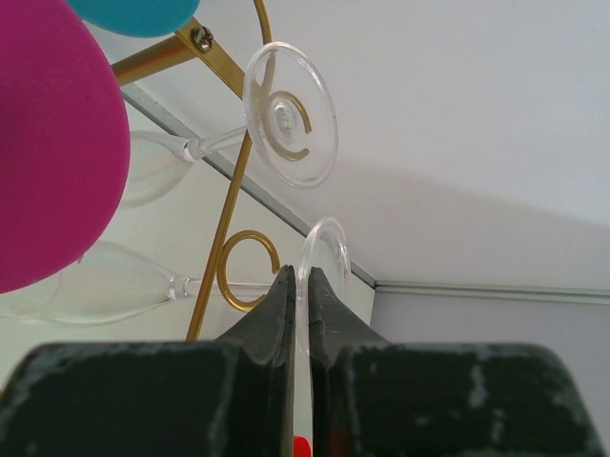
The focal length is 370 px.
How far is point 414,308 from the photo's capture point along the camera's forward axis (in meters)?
1.032

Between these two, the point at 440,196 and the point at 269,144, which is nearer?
the point at 269,144

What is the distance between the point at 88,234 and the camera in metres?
0.095

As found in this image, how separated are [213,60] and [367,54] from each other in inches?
10.30

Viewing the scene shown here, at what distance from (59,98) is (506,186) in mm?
550

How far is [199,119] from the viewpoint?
20.57 inches

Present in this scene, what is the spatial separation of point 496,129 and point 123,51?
0.440 meters

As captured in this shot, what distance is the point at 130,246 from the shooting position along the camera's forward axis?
1.522ft

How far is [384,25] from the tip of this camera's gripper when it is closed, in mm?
283

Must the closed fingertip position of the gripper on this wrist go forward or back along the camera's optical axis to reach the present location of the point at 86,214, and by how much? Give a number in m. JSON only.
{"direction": "back", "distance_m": 0.055}

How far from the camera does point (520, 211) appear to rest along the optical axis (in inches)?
22.68

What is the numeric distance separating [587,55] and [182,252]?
50.5 cm

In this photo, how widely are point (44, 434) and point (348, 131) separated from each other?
0.481m

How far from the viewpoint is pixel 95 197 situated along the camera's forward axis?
0.315 ft

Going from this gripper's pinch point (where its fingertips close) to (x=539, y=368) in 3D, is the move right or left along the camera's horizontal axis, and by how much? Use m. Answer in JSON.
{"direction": "right", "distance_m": 0.023}

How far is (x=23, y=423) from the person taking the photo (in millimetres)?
30

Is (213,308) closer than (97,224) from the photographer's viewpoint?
No

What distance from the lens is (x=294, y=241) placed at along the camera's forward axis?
756 millimetres

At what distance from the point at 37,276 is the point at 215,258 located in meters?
0.069

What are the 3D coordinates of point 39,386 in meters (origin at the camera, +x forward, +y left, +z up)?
(0.032, 0.023, -0.014)

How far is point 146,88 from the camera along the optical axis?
0.481 meters

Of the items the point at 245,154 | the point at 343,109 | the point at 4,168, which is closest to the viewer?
the point at 4,168

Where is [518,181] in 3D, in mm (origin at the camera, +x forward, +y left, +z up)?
(505, -290, 66)

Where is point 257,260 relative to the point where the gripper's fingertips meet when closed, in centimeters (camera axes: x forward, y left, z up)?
(51.2, 8.7, -3.7)

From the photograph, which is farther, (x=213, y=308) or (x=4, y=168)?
(x=213, y=308)

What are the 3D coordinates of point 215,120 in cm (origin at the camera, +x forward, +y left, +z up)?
(51.7, 12.9, 15.2)

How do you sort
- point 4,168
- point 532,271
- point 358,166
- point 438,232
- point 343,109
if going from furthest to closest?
point 532,271, point 438,232, point 358,166, point 343,109, point 4,168
